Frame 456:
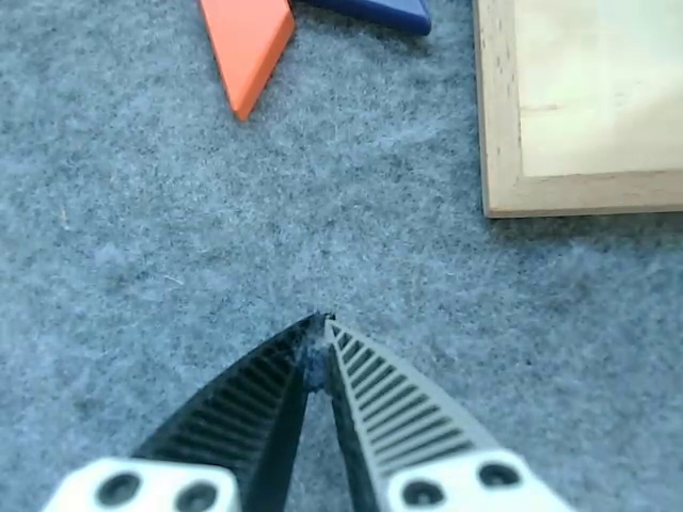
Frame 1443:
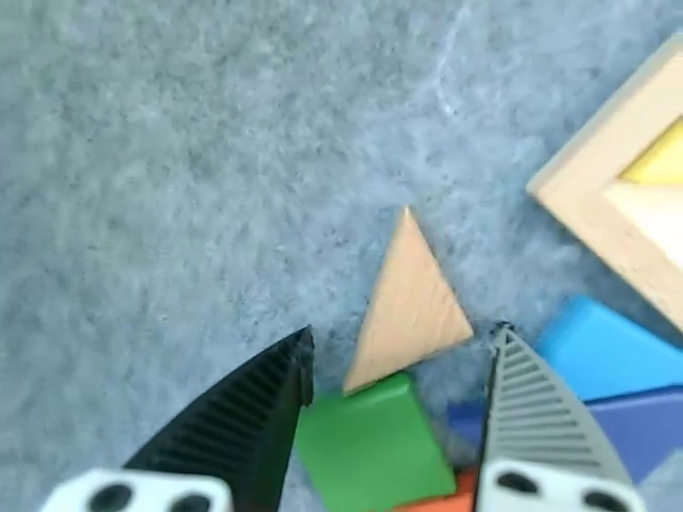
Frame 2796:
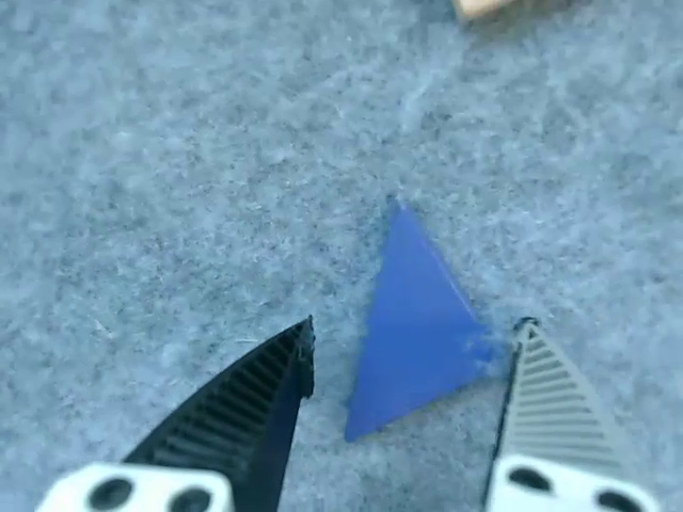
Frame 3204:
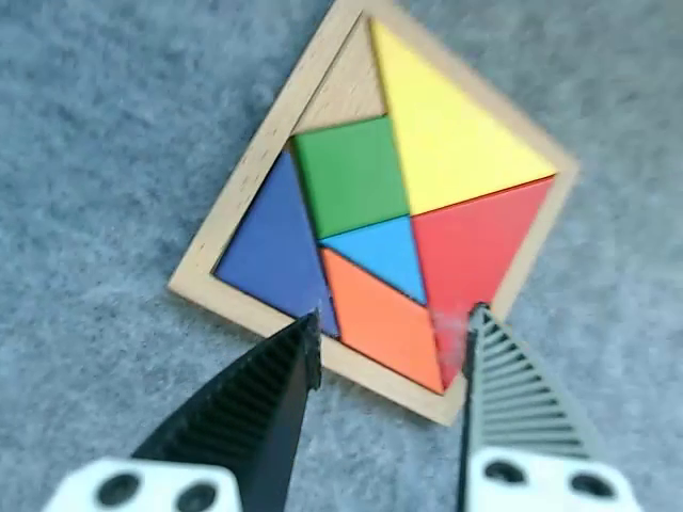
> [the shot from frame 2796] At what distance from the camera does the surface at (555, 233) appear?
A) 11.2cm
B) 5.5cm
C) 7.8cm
A)
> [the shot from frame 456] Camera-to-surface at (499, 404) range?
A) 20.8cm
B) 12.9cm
B)
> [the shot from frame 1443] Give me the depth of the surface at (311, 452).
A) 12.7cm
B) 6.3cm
A)
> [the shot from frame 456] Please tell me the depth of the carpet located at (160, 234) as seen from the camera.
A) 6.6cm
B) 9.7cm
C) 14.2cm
C)
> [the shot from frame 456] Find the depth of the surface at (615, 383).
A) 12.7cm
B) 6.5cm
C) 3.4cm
A)
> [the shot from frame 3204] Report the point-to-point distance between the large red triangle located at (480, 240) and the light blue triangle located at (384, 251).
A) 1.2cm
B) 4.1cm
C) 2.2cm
B)
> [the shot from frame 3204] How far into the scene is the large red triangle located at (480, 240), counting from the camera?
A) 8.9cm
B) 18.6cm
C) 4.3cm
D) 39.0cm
B)
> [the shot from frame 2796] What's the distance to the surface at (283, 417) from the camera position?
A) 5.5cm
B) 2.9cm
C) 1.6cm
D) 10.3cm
D)
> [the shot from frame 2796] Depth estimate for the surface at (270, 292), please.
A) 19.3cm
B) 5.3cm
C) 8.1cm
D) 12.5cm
D)
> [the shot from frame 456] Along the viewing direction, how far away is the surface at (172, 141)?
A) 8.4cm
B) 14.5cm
B)
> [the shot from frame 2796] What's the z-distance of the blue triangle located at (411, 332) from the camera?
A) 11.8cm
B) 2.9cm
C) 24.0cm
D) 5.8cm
A)
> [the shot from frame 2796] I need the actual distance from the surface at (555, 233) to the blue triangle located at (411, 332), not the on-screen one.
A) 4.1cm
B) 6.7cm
A)
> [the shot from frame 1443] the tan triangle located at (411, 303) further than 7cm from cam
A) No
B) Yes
B)
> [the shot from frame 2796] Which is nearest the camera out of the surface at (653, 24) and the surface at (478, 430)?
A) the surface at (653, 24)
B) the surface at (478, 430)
A)
